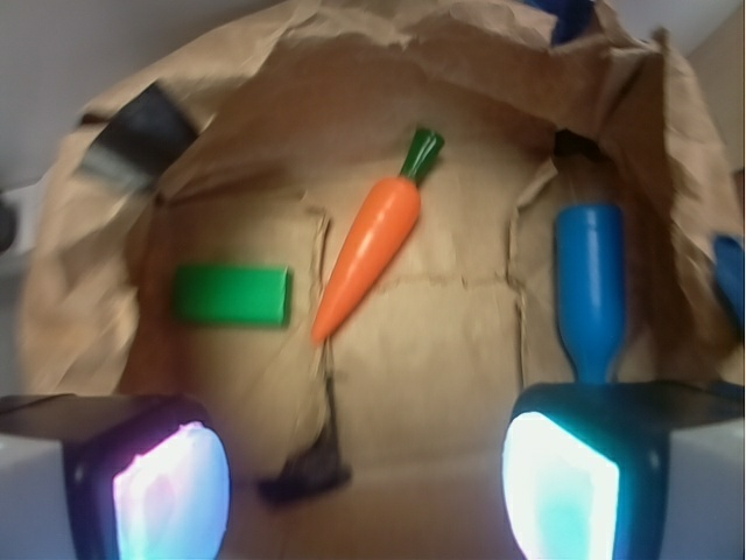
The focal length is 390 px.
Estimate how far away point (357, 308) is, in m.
0.21
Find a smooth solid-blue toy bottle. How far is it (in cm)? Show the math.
Position in the image: (589, 286)
Opposite edges: (555, 293), (625, 293)
Span in the image = 625 - 555 = 70 px
True span ~ 3.4 cm
Distance from the camera = focal length * true span / span in the image = 390 * 3.4 / 70 = 18.9 cm
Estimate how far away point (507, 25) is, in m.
0.15
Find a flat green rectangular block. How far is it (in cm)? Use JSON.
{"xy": [232, 295], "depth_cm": 20.8}
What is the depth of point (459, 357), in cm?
20.7
